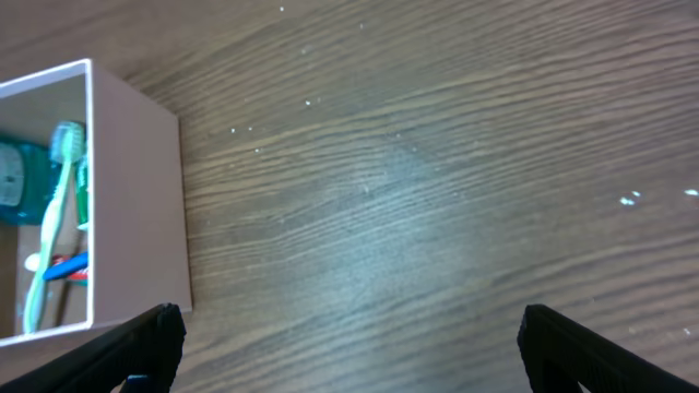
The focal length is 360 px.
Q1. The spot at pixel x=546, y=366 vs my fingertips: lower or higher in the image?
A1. lower

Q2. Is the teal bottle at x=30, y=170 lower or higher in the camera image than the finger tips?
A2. higher

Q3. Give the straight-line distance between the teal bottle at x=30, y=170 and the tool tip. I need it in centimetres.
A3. 37.4

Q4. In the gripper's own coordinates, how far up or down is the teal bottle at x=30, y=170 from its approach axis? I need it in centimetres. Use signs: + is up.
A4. -4.3

